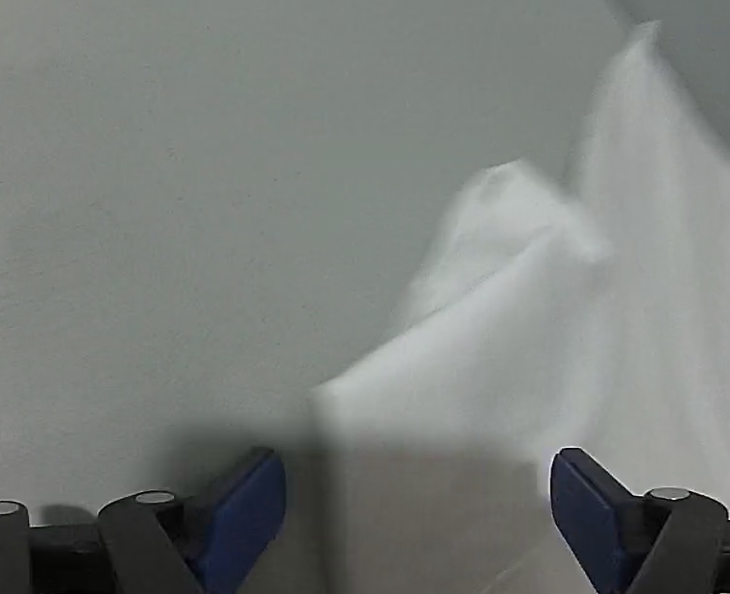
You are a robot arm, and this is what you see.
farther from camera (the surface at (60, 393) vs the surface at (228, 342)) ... The surface at (228, 342).
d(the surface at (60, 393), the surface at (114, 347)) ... 0.7 inches.
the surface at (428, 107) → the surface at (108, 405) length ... 7.1 inches.
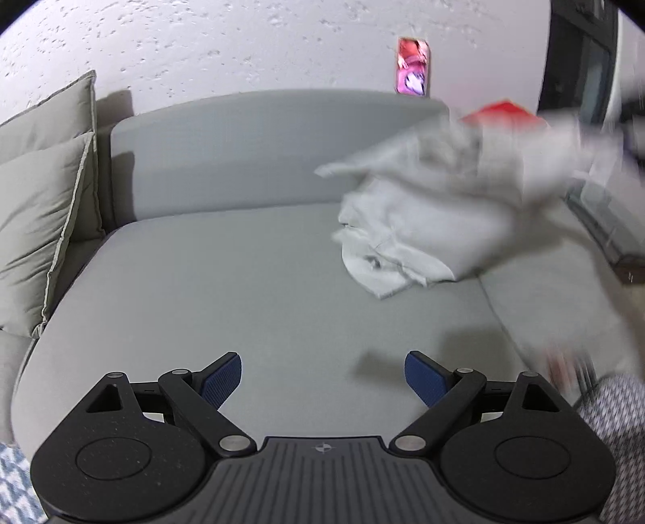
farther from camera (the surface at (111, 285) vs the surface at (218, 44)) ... The surface at (218, 44).
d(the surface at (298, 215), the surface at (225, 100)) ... 12.9 inches.
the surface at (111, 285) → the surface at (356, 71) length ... 28.5 inches.
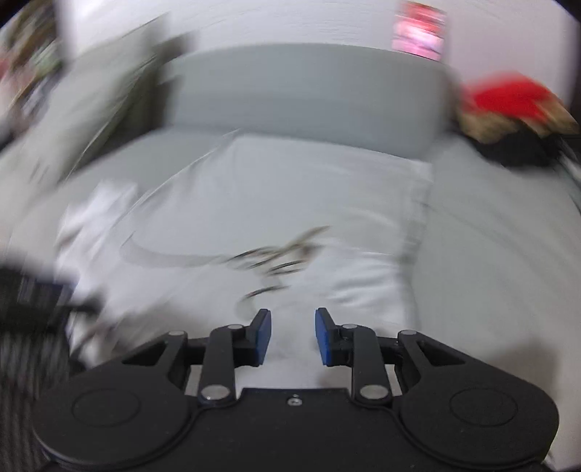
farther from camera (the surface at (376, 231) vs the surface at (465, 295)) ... The surface at (376, 231).
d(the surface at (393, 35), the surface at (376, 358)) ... 29.7 inches.
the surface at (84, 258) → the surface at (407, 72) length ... 26.8 inches.
